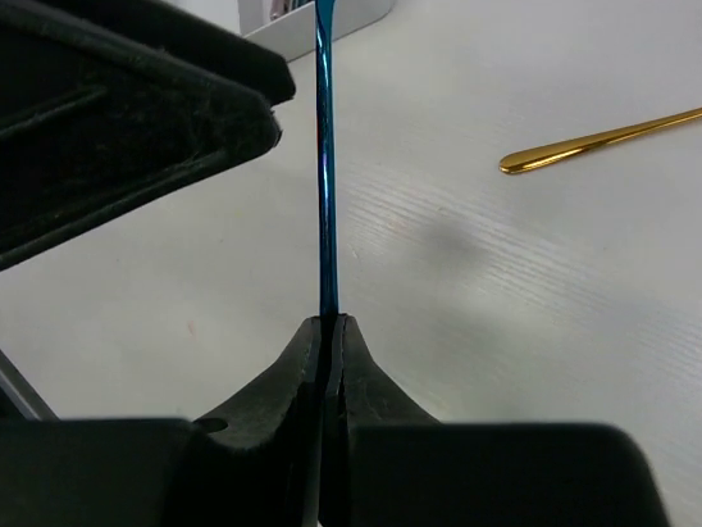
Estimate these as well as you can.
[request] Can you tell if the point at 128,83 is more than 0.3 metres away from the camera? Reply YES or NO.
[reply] NO
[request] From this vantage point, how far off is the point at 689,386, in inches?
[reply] It's about 8.5 inches away.
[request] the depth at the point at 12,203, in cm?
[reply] Roughly 11.1 centimetres.
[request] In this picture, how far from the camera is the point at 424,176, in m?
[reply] 0.291 metres from the camera.
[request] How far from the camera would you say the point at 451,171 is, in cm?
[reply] Somewhere near 28.5 centimetres.
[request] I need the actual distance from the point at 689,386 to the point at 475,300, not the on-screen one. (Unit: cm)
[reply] ~10.0 centimetres
